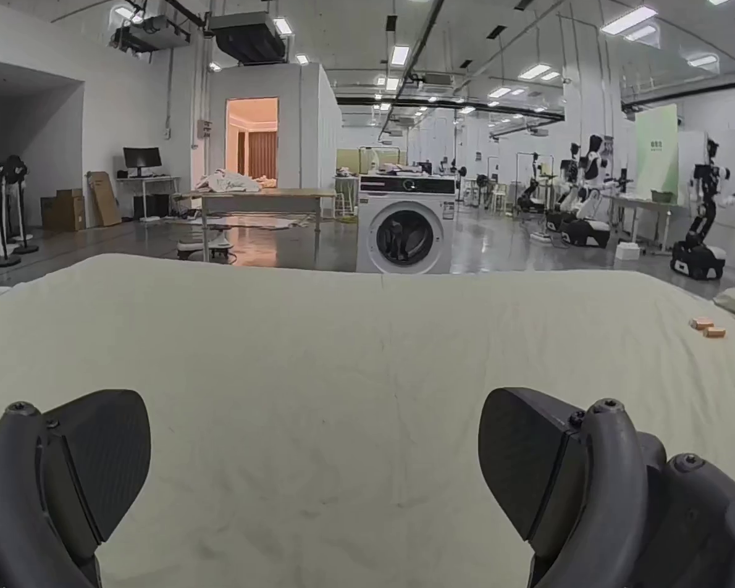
<question>Which is nearest the camera out of the spot at (563,16) and the spot at (408,180)?</question>
<answer>the spot at (408,180)</answer>
<question>Of the spot at (367,199) and the spot at (52,107), which sits deeper in the scene?</question>
<answer>the spot at (52,107)</answer>
<question>the depth at the spot at (170,57)?</question>
<answer>4.94m</answer>
<question>how far away is the spot at (153,197) from the camera in this shot</question>
<answer>5.14m</answer>
<question>How far do you reckon the spot at (408,180) is from the spot at (170,57)?</question>
<answer>6.31m</answer>
<question>If I'm looking through this camera, how far away is the spot at (5,251)?</question>
<answer>2.23m</answer>
